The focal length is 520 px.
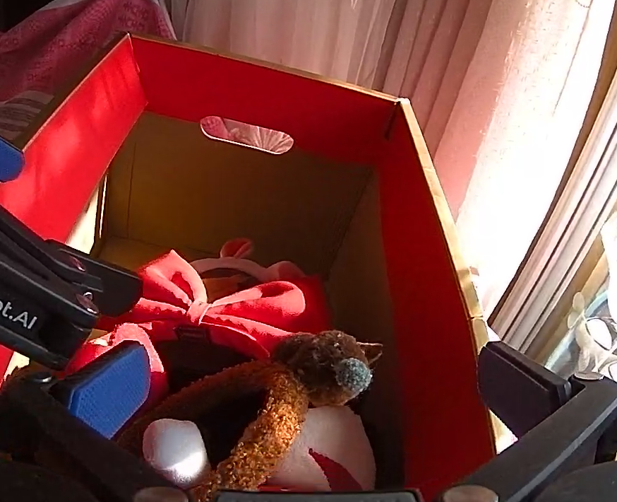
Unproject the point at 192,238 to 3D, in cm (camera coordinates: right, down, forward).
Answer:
(-12.3, -1.3, 55.2)

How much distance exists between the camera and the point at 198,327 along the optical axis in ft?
1.030

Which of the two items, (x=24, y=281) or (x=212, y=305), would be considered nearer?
(x=24, y=281)

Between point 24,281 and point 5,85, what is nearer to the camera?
point 24,281

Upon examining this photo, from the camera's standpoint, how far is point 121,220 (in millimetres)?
535

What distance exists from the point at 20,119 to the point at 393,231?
0.557 m

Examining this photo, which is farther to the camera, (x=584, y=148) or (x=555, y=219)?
(x=555, y=219)

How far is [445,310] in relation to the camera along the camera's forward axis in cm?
28.3

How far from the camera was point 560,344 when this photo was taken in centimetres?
85.6

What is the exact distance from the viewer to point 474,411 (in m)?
0.225

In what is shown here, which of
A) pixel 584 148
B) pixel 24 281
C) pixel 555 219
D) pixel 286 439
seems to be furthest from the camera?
pixel 555 219

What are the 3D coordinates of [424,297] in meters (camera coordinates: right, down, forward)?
(0.069, 0.028, 0.311)

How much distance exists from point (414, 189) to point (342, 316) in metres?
0.141

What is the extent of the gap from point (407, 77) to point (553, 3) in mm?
245

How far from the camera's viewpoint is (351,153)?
0.480 meters

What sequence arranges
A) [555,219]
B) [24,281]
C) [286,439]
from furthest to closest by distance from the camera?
[555,219] → [286,439] → [24,281]

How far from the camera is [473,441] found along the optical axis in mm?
212

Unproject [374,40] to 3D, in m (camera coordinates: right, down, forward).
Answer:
(0.078, -0.249, 0.590)

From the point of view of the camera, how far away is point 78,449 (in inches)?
2.61

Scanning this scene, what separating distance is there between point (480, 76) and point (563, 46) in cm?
11.7

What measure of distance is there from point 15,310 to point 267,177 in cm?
40.1

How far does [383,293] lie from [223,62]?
23.2 cm

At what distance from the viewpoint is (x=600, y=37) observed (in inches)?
18.62
